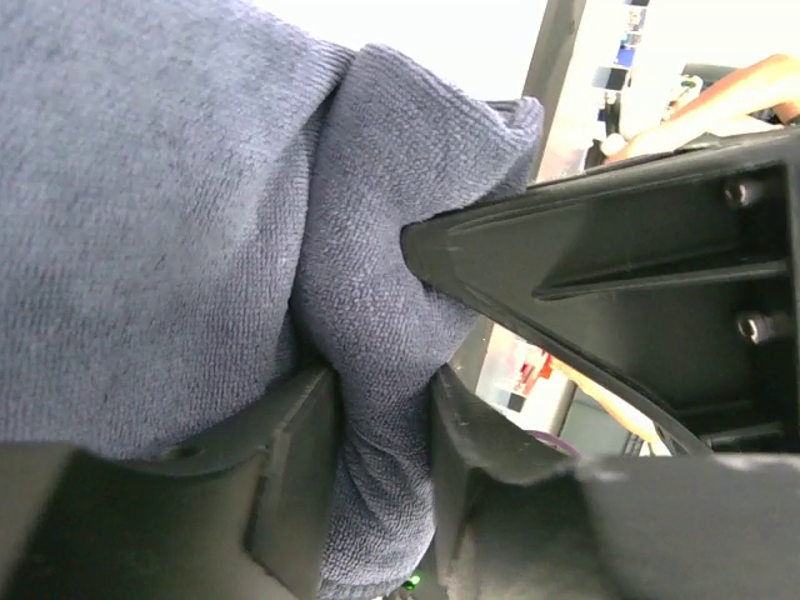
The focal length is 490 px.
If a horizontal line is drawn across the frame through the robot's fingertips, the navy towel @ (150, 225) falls above it.
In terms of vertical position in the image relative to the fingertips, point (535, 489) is further down.
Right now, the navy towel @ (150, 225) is 0.081m from the gripper tips.
